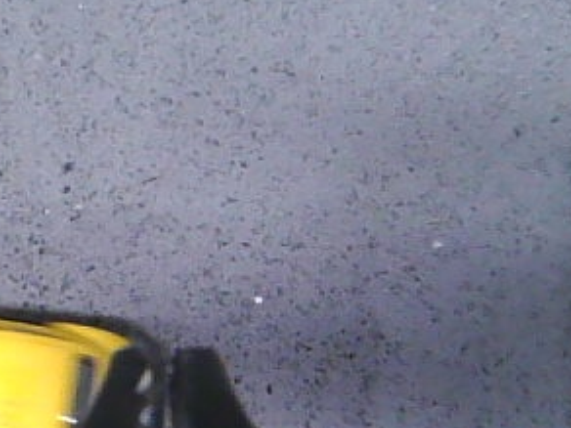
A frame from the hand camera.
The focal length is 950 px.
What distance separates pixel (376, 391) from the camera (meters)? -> The camera is 0.349 m from pixel (376, 391).
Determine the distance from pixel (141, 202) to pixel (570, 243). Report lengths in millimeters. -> Around 161 mm.
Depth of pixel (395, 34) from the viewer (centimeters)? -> Maybe 38.1 cm.
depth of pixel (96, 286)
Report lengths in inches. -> Depth: 13.2 in.
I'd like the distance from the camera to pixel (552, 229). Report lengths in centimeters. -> About 37.7 cm.
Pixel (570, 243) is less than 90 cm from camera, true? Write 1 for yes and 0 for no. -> 1
